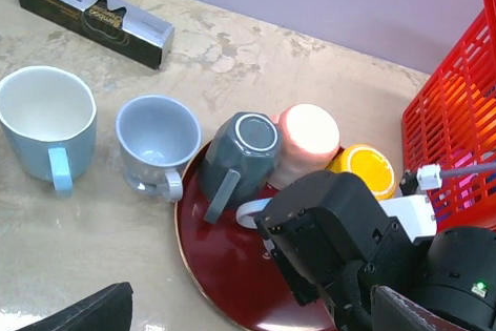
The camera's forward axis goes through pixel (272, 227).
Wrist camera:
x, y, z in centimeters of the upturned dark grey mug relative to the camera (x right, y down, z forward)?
(-2.8, -8.0, 42.4)

